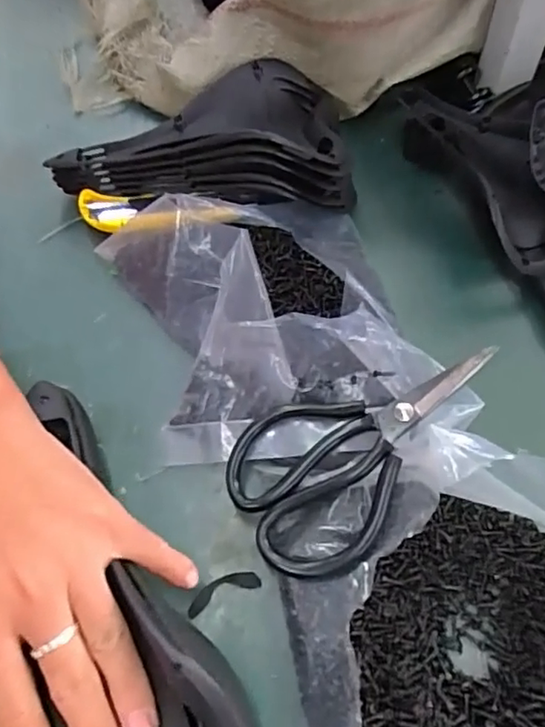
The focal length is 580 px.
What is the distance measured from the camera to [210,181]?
1.584 ft

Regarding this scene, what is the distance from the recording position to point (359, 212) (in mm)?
510

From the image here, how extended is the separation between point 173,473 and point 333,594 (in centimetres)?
13.0

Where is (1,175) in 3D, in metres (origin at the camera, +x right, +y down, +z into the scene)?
(-0.248, -0.173, 0.539)

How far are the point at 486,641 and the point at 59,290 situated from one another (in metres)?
0.397

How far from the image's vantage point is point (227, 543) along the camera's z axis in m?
0.383

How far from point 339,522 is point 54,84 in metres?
0.519

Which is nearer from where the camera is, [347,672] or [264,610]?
[347,672]

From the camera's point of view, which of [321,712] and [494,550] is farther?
[494,550]

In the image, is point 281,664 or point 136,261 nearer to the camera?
point 281,664

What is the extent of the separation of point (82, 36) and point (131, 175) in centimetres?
25.7

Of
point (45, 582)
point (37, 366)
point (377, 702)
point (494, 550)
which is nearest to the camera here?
point (45, 582)

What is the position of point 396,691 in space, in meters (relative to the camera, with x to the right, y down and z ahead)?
(0.068, 0.175, 0.332)

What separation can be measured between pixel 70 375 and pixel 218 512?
6.02 inches

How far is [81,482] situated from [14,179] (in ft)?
1.112

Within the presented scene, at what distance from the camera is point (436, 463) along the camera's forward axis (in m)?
0.370

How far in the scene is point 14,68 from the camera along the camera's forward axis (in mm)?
639

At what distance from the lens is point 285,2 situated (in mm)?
464

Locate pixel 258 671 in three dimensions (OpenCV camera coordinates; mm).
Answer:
(-7, 176, 362)

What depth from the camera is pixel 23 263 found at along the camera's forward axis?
1.669 ft

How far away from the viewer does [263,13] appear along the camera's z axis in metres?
0.485

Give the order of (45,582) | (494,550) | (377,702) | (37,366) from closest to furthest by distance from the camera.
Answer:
1. (45,582)
2. (377,702)
3. (494,550)
4. (37,366)

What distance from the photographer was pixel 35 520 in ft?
1.022
